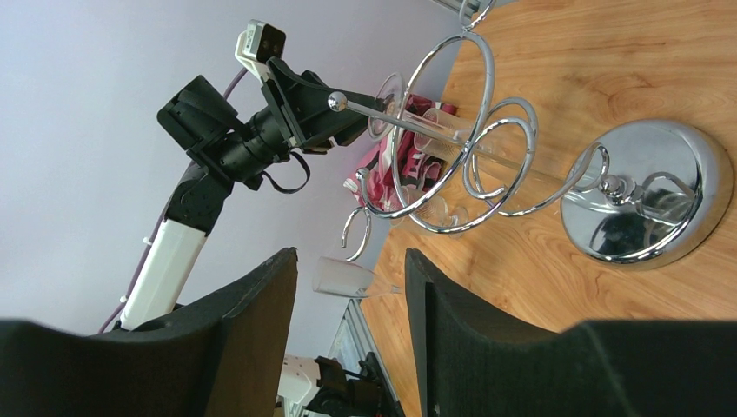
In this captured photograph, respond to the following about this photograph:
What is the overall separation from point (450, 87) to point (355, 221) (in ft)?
1.225

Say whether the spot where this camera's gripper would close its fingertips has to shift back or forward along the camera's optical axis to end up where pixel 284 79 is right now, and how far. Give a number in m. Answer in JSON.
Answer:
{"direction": "forward", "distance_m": 0.241}

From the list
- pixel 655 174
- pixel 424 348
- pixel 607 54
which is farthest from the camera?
pixel 607 54

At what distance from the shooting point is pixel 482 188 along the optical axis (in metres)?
0.586

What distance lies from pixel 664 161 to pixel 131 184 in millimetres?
861

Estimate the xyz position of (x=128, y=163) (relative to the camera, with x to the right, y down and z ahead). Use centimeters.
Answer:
(-47.7, -8.6, 74.7)

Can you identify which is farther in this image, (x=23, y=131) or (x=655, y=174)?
(x=23, y=131)

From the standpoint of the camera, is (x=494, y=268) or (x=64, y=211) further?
(x=64, y=211)

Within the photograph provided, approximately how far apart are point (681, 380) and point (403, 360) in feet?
2.264

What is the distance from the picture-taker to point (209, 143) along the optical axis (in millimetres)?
431

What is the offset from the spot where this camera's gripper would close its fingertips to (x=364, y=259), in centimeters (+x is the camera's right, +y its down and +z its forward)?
(0.5, 11.5, 80.1)

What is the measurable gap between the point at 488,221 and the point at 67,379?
0.557 meters

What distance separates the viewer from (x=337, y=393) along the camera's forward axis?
630mm

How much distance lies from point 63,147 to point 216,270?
386 millimetres

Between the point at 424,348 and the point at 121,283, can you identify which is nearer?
the point at 424,348

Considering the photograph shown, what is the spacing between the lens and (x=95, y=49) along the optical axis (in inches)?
26.45

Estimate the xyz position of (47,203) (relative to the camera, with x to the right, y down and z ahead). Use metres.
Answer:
(-0.631, -0.005, 0.735)

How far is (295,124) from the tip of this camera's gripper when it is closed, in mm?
263

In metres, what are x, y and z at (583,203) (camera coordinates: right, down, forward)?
(0.228, -0.003, 0.387)

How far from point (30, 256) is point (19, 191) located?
140mm

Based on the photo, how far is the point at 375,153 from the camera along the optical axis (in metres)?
0.814

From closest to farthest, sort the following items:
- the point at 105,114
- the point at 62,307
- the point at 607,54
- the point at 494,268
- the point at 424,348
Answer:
the point at 424,348 < the point at 607,54 < the point at 494,268 < the point at 105,114 < the point at 62,307

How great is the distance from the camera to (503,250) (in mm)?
510

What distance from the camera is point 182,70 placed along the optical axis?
718mm

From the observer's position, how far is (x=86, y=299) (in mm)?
815

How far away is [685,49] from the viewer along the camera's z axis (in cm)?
35.2

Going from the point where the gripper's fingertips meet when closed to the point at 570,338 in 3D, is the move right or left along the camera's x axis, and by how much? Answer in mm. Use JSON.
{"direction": "right", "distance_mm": 25}
